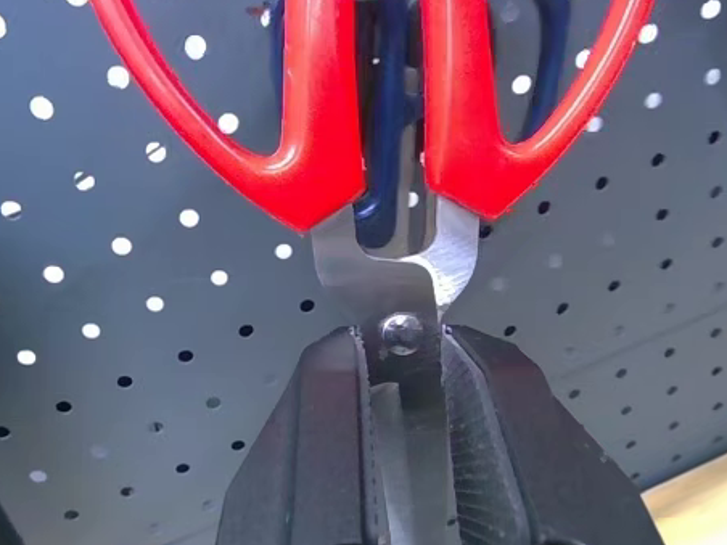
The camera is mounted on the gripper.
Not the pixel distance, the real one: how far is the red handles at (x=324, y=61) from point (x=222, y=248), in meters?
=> 0.126 m.
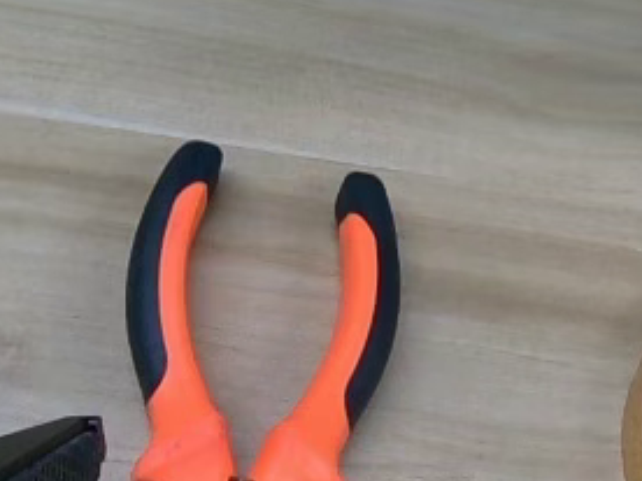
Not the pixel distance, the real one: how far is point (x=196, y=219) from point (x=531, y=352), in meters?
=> 0.088 m.
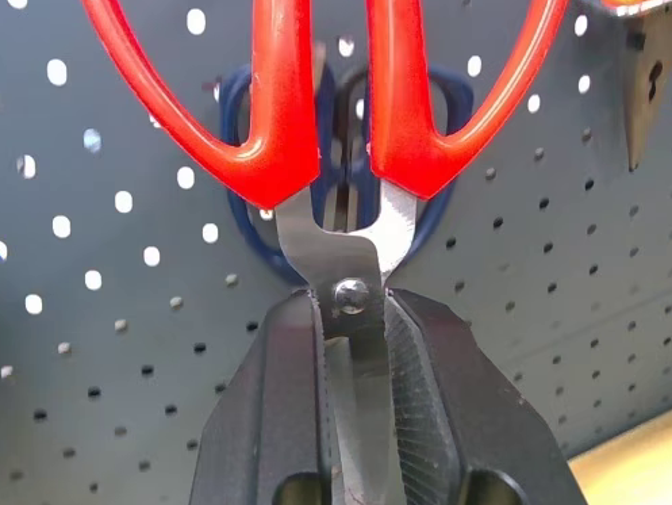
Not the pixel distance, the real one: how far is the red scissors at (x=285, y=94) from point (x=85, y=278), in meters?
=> 0.139 m.
